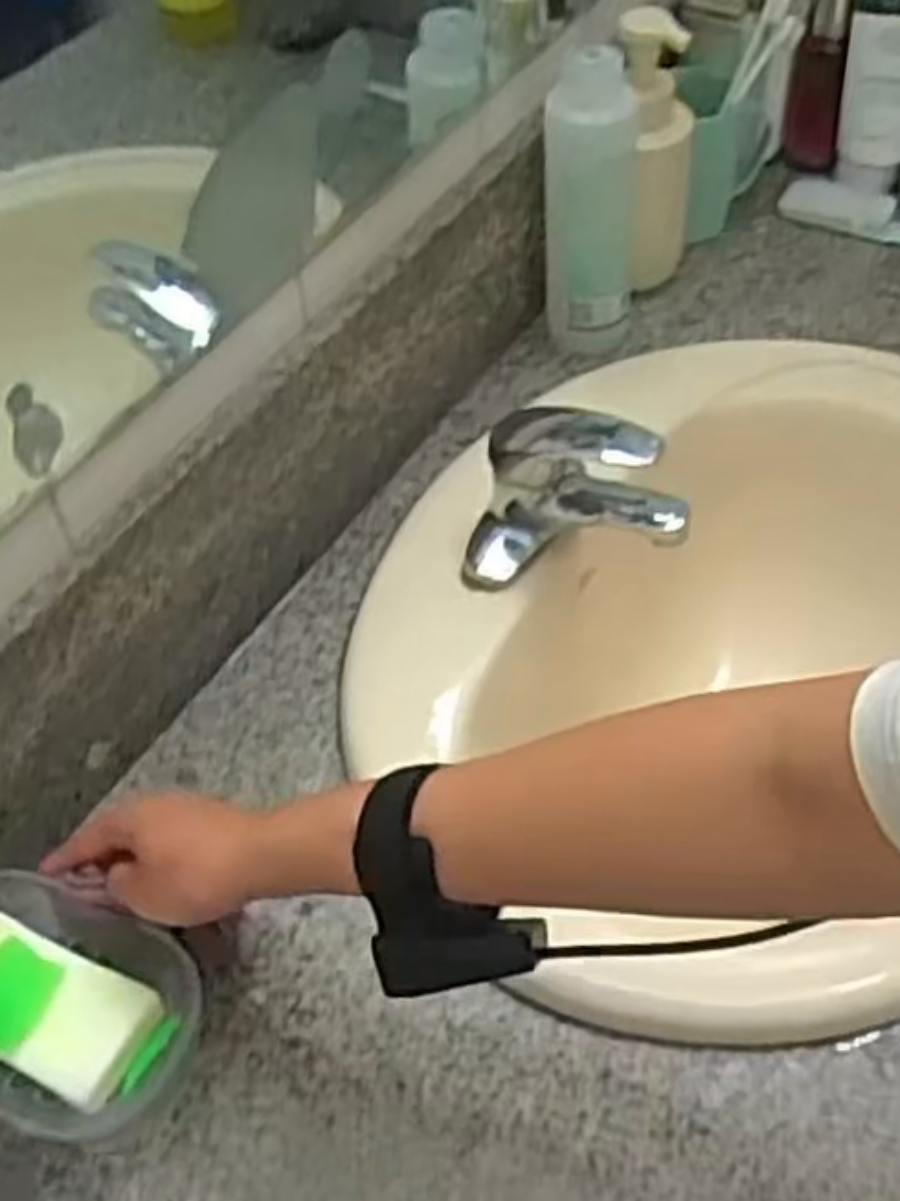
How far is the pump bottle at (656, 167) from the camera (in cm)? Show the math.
Opposite edges: (650, 4), (666, 284)
True size ≈ 20.0 cm
Apparent size = √((666 − 650)² + (284 − 4)²) = 280 px
Focal length ≈ 1240 px
Depth = focal length × true size / apparent size = 1240 × 20.0 / 280 = 88.6 cm
